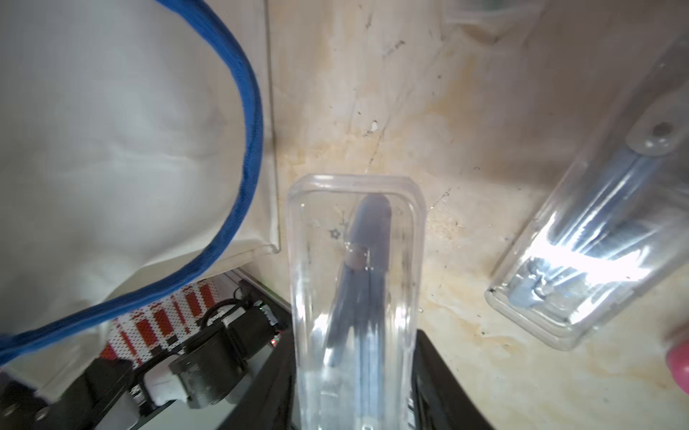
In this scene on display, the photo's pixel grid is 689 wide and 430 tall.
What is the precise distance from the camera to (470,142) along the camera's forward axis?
136 millimetres

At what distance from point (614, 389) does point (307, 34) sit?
0.28m

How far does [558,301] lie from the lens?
132mm

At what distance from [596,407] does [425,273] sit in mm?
113

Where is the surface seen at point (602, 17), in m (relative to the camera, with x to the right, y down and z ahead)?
(0.099, -0.070, 0.093)

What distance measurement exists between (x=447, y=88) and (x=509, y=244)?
0.09 m

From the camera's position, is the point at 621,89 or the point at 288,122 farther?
the point at 288,122

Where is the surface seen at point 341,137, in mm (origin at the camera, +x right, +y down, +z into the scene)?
(-3, -56, 193)

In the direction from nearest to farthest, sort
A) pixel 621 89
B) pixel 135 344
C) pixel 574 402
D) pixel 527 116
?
pixel 621 89
pixel 527 116
pixel 574 402
pixel 135 344

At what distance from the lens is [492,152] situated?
131 millimetres

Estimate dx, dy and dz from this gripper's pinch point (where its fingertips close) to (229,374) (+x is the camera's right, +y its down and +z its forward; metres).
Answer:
(-0.163, 0.163, 0.246)

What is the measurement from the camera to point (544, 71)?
0.352 feet

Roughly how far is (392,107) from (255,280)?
0.36m

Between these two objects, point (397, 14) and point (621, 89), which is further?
point (397, 14)

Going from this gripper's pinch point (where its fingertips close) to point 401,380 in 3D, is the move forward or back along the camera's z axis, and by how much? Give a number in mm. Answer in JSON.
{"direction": "back", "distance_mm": 24}

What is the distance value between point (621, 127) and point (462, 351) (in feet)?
0.52

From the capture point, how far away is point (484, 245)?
0.15m

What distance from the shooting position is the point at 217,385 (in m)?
0.33

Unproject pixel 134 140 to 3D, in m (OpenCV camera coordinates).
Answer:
(-0.154, -0.049, 0.176)

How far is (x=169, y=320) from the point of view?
0.58m

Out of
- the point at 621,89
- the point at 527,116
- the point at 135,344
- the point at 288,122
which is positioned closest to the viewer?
the point at 621,89

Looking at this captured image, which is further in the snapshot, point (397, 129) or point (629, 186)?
point (397, 129)

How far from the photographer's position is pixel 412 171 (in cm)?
16.3

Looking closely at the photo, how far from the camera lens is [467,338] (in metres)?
0.18

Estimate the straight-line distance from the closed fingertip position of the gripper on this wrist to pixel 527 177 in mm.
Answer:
119

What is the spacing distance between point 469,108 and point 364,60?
7.4cm

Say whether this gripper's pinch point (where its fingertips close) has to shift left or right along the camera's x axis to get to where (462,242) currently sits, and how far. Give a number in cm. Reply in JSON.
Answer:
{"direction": "right", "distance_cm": 7.6}
